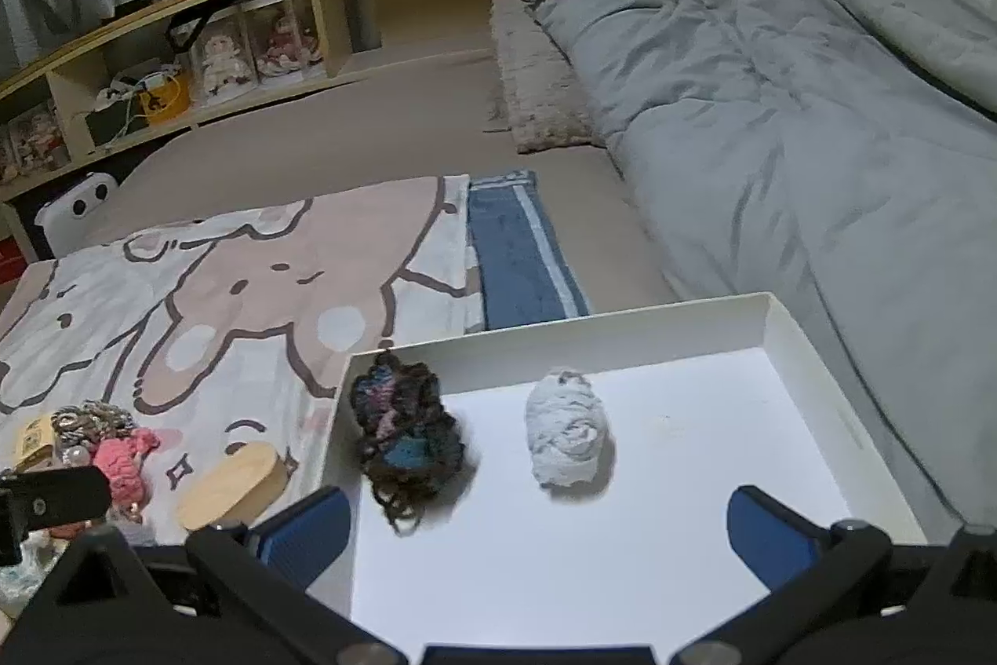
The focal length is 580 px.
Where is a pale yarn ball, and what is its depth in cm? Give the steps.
Pixel: (567, 429)
Opposite edges: (527, 437), (609, 426)
Span in the image = √((609 - 527)² + (437 - 426)²) = 83 px
Physical span ≈ 5.1 cm
Distance = focal length · physical span / span in the image = 580 · 5.1 / 83 = 35.6 cm
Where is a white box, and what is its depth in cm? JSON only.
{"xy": [799, 345], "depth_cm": 37.3}
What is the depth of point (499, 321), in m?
0.486
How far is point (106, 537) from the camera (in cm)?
6.8
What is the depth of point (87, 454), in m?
0.337
